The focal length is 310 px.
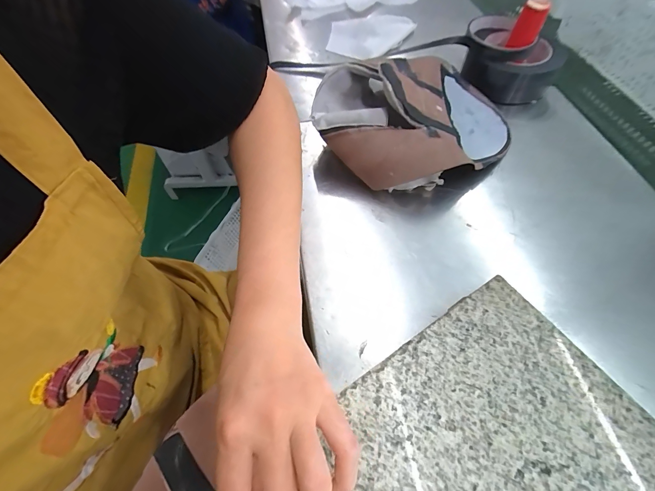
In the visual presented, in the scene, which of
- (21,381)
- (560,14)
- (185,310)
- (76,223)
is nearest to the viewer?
(21,381)

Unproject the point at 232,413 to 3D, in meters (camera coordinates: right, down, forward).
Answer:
(-0.051, 0.090, 0.164)

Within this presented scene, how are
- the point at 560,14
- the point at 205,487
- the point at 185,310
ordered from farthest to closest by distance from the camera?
1. the point at 560,14
2. the point at 185,310
3. the point at 205,487

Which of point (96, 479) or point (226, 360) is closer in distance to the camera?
point (226, 360)

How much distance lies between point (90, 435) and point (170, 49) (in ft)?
0.910

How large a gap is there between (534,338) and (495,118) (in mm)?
294

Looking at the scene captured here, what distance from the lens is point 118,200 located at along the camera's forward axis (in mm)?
202

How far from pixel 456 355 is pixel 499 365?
1.26 inches

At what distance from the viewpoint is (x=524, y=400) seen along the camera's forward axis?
22.2cm

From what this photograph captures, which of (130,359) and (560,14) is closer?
(130,359)

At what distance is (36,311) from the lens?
14.1 cm

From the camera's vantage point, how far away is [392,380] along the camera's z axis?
232mm

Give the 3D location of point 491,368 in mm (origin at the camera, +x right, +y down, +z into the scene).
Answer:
(125, 94, 233)

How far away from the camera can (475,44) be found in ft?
1.347

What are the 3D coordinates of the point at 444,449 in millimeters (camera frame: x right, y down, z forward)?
(80, 139, 209)

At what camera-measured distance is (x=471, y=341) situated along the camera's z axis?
244mm

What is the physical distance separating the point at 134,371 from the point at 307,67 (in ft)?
1.553

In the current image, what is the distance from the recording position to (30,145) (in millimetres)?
145

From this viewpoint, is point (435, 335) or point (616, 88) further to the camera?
point (616, 88)

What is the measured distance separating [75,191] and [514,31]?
1.629ft

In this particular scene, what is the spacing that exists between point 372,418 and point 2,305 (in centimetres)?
21.6

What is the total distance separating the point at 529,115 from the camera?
0.421 meters

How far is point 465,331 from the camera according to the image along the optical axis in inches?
9.76
